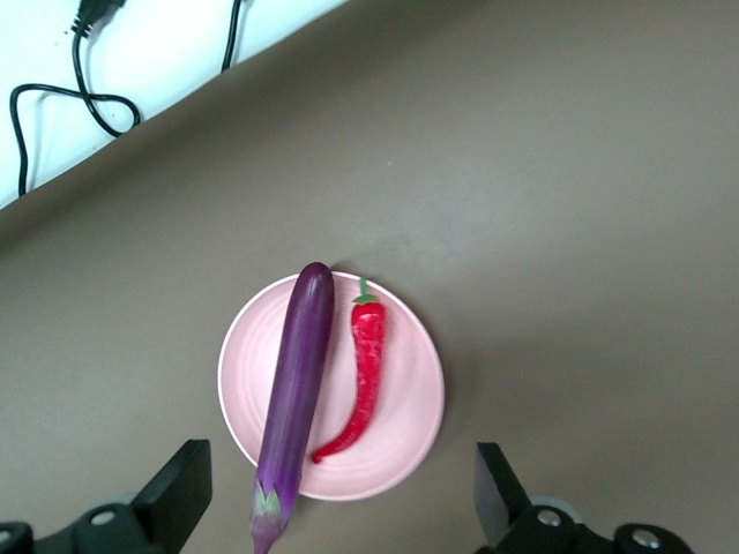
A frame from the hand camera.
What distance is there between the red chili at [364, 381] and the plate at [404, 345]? It's about 4.5 centimeters.
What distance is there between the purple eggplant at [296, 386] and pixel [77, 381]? It's about 26.4 centimeters.
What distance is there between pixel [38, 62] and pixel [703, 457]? It's about 69.3 centimeters.
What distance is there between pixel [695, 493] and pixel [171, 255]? It's about 49.2 centimeters.
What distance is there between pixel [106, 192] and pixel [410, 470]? It's about 38.6 centimeters.
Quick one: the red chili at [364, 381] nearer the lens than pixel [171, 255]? yes
